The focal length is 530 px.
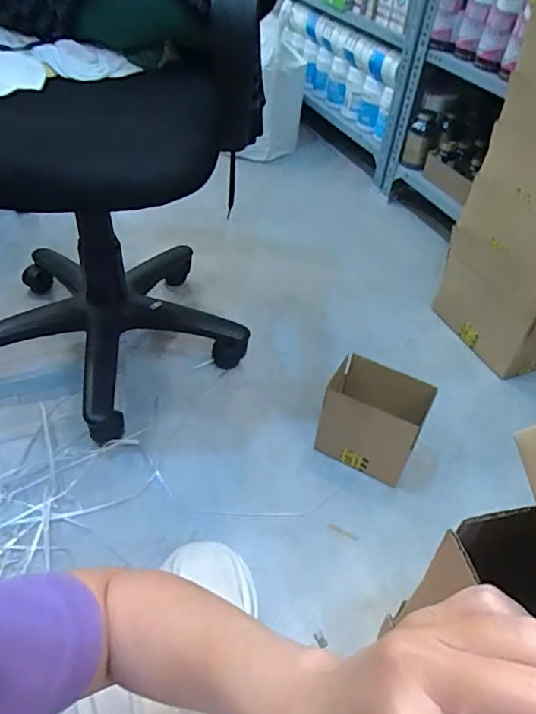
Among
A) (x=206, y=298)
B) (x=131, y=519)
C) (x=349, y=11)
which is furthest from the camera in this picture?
(x=349, y=11)

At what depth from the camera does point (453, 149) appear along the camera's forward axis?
1413mm

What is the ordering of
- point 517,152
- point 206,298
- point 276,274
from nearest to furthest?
1. point 517,152
2. point 206,298
3. point 276,274

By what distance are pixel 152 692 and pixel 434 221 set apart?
59.91 inches

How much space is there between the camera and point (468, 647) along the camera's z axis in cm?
17.4

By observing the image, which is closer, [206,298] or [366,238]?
[206,298]

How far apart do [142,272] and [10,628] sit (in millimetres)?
871

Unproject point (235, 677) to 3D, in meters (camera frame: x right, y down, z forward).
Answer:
(-0.016, 0.155, 0.258)

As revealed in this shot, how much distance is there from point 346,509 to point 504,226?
61.8 cm

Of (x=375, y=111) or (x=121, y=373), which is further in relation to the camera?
(x=375, y=111)

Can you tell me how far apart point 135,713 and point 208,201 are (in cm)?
118.3

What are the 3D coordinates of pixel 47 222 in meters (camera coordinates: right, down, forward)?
(-0.534, -0.327, 1.273)

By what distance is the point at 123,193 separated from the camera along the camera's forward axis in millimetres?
608

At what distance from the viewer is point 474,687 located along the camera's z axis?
16.2 centimetres

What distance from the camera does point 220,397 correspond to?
1002 mm

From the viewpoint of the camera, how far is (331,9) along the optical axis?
1582 mm

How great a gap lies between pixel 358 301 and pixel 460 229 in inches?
11.22

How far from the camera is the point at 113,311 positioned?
3.181 feet

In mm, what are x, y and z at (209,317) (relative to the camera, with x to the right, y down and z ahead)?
(-110, -74, 999)

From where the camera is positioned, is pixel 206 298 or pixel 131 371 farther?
pixel 206 298

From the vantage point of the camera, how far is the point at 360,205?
164.3 centimetres

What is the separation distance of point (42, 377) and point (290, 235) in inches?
33.05

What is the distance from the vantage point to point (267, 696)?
235mm
